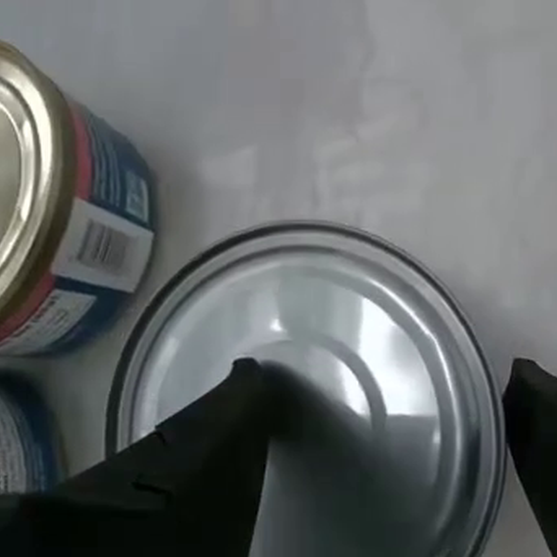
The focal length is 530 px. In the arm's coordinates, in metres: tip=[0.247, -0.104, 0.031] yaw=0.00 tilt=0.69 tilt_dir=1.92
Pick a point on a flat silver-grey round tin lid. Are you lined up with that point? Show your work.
Flat silver-grey round tin lid: pixel (307, 383)
Spot straight below the gripper: (386, 390)
Error right in the picture ≈ -0.015 m
Error up in the picture ≈ 0.001 m
Picture right, in the arm's axes = (cos(yaw), sin(yaw)) = (cos(0.00), sin(0.00)) = (1.000, 0.000)
Picture up, in the arm's axes = (-sin(yaw), cos(yaw)) = (0.000, 1.000)
Move = error right × picture right + error up × picture up = -0.015 × (1.000, 0.000) + 0.001 × (0.000, 1.000) = (-0.015, 0.001) m
Target = tip + move = (0.247, -0.104) + (-0.015, 0.001) = (0.232, -0.103) m
Length of the move = √((-0.015)² + 0.001²) = 0.015 m
Lined up (within 0.02 m)? 0.015 < 0.02, so yes
